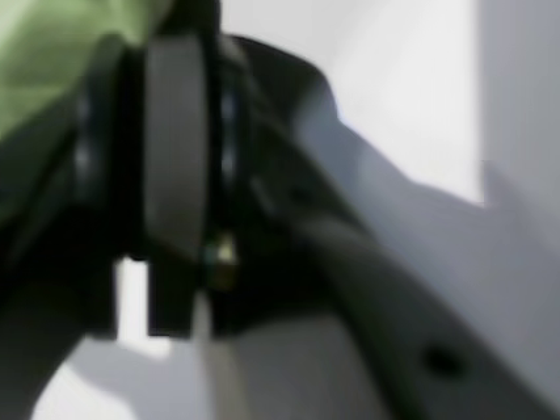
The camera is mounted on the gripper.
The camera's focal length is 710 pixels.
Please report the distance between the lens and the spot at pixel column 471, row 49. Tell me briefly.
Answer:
Close to 103 millimeters.
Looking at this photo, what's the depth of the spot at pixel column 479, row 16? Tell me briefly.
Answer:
It's roughly 101 millimeters from the lens.
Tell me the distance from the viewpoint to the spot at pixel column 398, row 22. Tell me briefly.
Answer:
Depth: 107 millimeters.
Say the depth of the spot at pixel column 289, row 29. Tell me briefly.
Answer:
I'd estimate 115 millimeters.
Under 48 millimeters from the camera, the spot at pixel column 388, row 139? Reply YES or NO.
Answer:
NO
